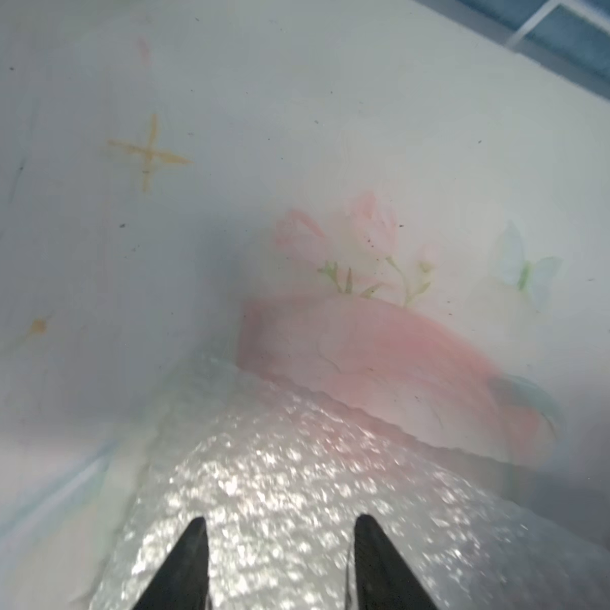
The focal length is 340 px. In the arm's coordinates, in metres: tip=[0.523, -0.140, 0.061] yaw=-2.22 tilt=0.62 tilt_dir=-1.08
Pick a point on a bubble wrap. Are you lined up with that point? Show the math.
Bubble wrap: at (270, 460)
Where the gripper would land if lowered straight down: (254, 458)
Error right in the image ~ 0.007 m
Error up in the image ~ -0.001 m
Image right, in the arm's axes = (cos(yaw), sin(yaw)) = (cos(-2.22), sin(-2.22)) = (-0.605, -0.797)
Image up, in the arm's axes = (-sin(yaw), cos(yaw)) = (0.797, -0.605)
Move = error right * image right + error up * image up = 0.007 * (-0.605, -0.797) + (-0.001) * (0.797, -0.605) = (-0.005, -0.005) m
Target = tip + move = (0.523, -0.140) + (-0.005, -0.005) = (0.518, -0.145) m
Distance to move = sqrt((-0.005)**2 + (-0.005)**2) = 0.007 m
Lined up (within 0.02 m)? 0.007 < 0.02, so yes
